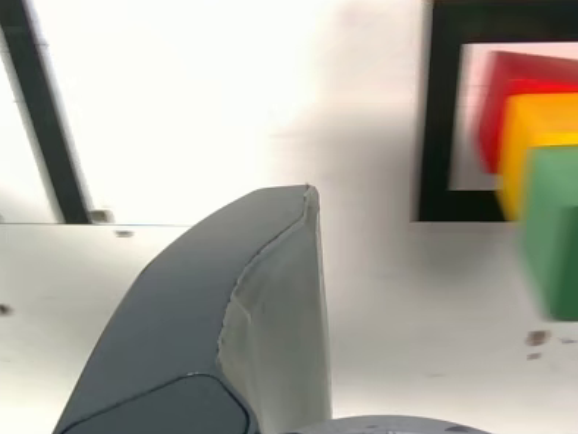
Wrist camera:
Pixel x=496, y=381 — depth, in m? Number only. -> 0.338
Pixel x=225, y=138 — depth, in m? Number only. -> 0.278
Can you estimate how far pixel x=225, y=138 is from pixel x=539, y=148, in m? Number only. -> 0.149
Depth estimate for pixel x=539, y=148, please. Measure in m. Number only. -> 0.179
What is the depth value of pixel x=267, y=3, in m? Number only. -> 0.244
What distance separates pixel x=27, y=206 from the camera, in m? Number only. -> 0.312
What distance separates pixel x=122, y=337 from the camera, in m? Number only. -> 0.083
How far away from the viewer does pixel x=561, y=342 sit, in m? Number only. -> 0.317
